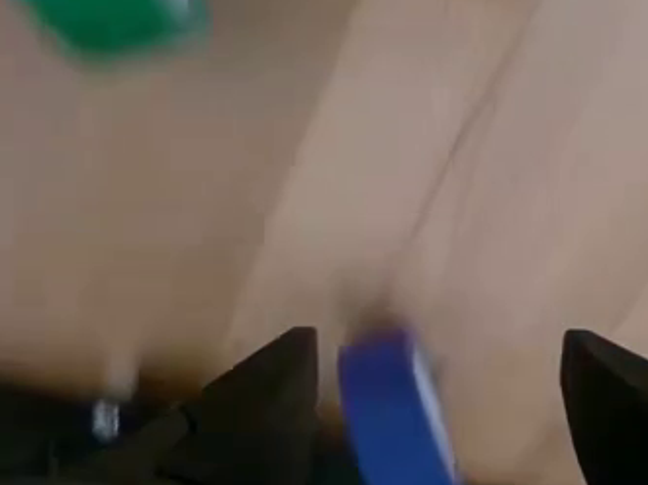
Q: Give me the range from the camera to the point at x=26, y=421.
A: 23.8cm
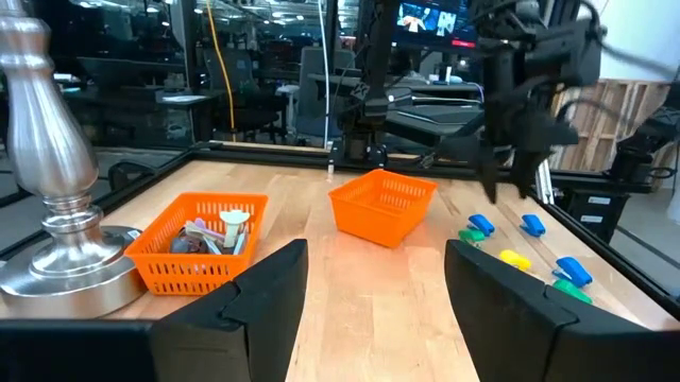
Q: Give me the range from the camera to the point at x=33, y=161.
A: 28.6cm
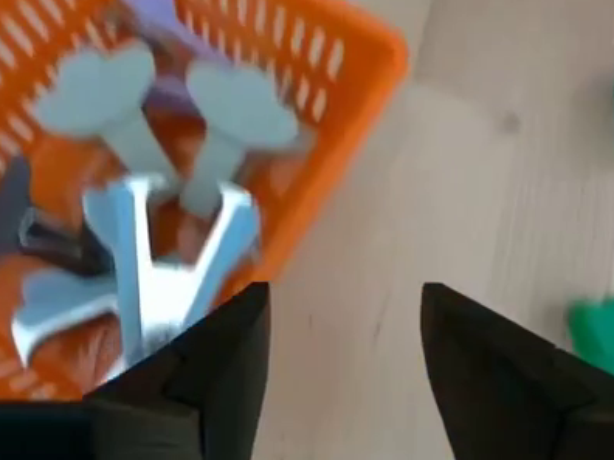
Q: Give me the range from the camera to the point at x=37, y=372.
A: 16.2cm
